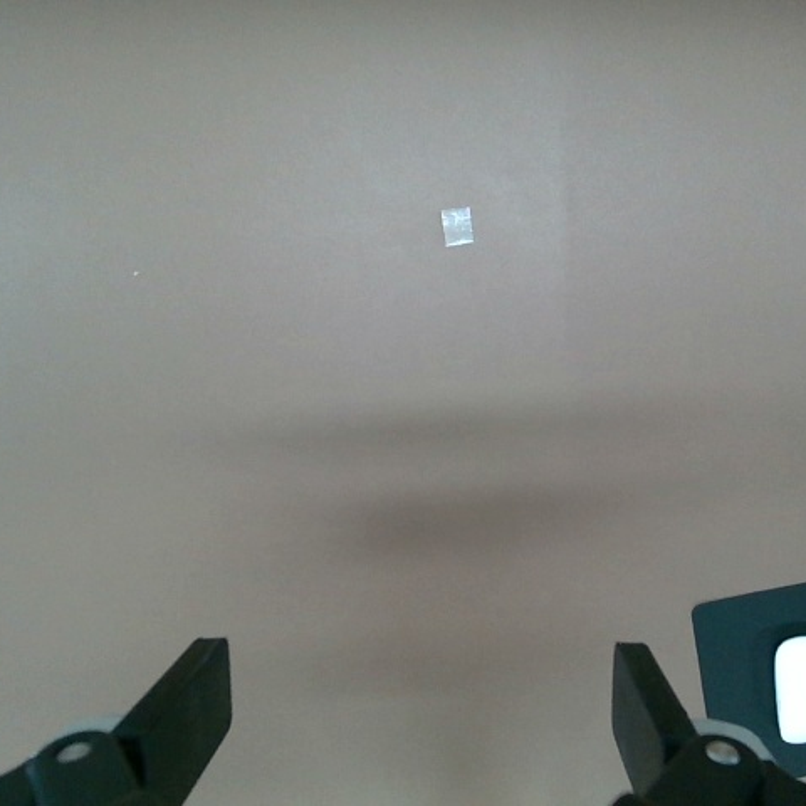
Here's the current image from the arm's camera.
To point the jaws dead-on at the small tape scrap at pixel (455, 227), how much should they move horizontally and vertically in the gripper frame? Answer: The lateral and vertical move bringing the gripper in line with the small tape scrap at pixel (455, 227) is 0.3 cm right and 18.2 cm up.
